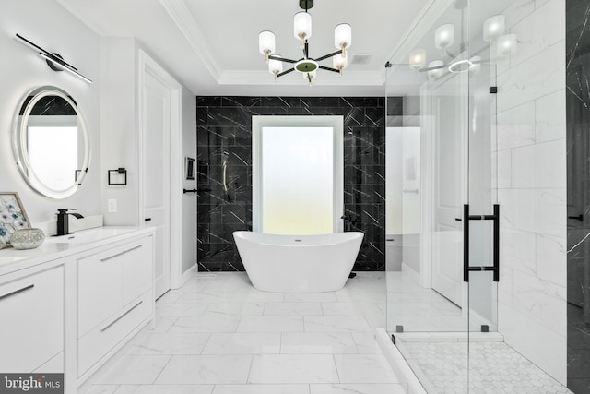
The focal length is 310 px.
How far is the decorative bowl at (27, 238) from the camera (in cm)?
159.2
